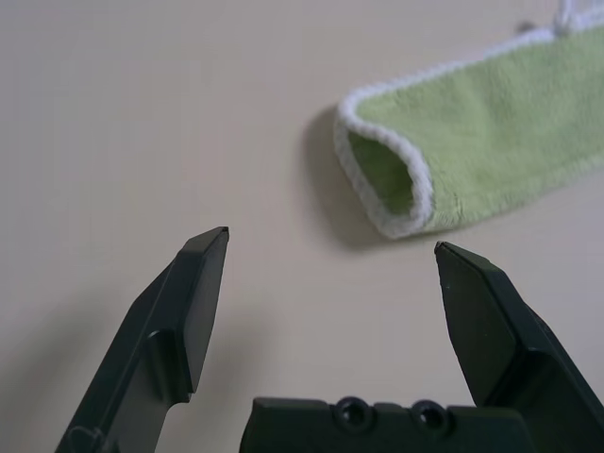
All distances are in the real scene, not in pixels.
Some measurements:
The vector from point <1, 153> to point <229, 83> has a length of thirteen centimetres.
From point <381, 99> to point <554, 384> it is eighteen centimetres.
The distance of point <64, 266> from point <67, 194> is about four centimetres.
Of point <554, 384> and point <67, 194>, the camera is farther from point <67, 194>.
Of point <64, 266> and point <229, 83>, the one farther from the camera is point <229, 83>.
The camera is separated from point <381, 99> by twenty-two centimetres.
